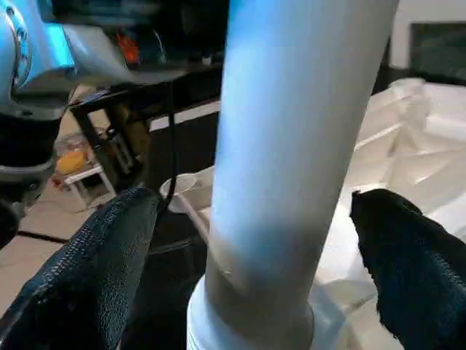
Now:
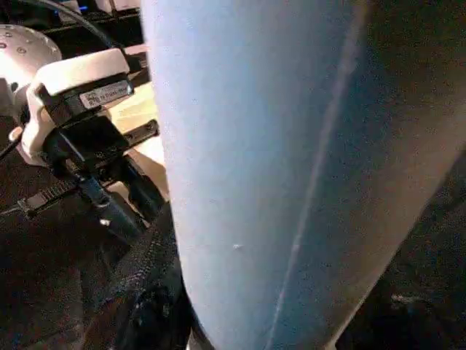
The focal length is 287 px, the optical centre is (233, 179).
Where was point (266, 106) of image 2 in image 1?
out of view
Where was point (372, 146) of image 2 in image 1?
out of view
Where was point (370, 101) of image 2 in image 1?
out of view
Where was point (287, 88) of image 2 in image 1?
out of view
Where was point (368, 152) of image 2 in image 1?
out of view
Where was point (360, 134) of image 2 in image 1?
out of view
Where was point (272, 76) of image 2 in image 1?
out of view
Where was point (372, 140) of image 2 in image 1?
out of view
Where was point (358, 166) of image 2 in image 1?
out of view
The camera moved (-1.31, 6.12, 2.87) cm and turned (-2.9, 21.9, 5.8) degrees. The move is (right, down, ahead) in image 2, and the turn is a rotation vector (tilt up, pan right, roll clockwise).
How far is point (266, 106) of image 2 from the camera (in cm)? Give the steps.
In image 1: out of view, so can't triangulate
Estimated depth ~ 3.9 cm
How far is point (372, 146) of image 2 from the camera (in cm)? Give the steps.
In image 1: out of view, so can't triangulate
Estimated depth ~ 4.0 cm
